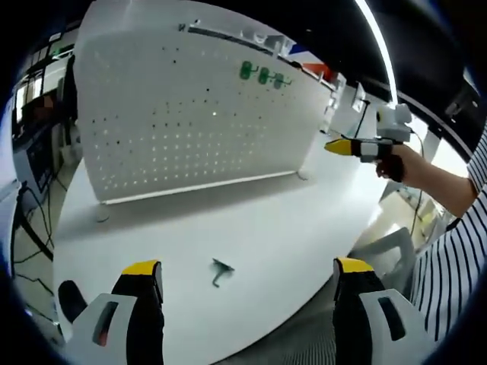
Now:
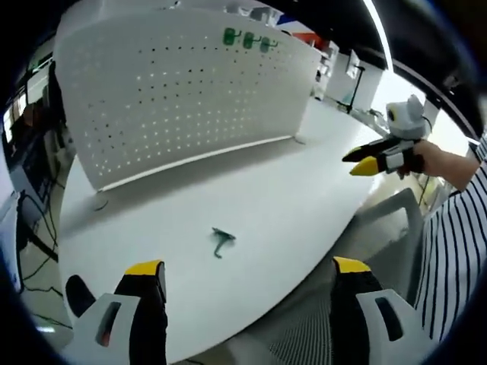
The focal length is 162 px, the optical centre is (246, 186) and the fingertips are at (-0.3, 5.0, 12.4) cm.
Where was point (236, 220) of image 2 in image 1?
[235, 253]
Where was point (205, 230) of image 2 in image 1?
[206, 259]
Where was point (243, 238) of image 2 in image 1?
[241, 270]
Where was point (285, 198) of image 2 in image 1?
[284, 234]
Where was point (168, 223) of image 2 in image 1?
[169, 248]
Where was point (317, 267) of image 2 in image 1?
[313, 298]
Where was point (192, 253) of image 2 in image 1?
[191, 280]
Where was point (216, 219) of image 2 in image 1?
[216, 250]
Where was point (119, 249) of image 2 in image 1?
[118, 265]
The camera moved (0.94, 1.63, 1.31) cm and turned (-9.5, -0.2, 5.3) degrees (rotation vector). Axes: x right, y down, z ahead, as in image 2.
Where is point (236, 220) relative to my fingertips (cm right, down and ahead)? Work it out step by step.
Match in image 1: (235, 253)
Lens distortion: small
Without the rotation = (235, 253) rotated by (9.5, 0.2, -5.3) degrees = (241, 224)
Shift in x = 241 − 236 = 5 px, too small to triangulate
Estimated depth ≈ 30.4 cm
Right of the camera ≈ -1.8 cm
Down from the camera ≈ 6.6 cm
From the fingertips = (right, down, depth) − fingertips = (-1.8, 6.6, 30.4) − (-0.3, 5.0, 12.4) = (-1.5, 1.6, 18.0) cm
Would the fingertips close on that exact spot? no
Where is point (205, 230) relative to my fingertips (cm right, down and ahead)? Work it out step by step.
Match in image 1: (206, 259)
Lens distortion: small
Without the rotation = (206, 259) rotated by (9.5, 0.2, -5.3) degrees = (214, 232)
Shift in x = 214 − 205 = 9 px, too small to triangulate
Estimated depth ≈ 27.8 cm
Right of the camera ≈ -7.2 cm
Down from the camera ≈ 7.9 cm
From the fingertips = (right, down, depth) − fingertips = (-7.2, 7.9, 27.8) − (-0.3, 5.0, 12.4) = (-6.9, 2.9, 15.4) cm
Would the fingertips close on that exact spot? no
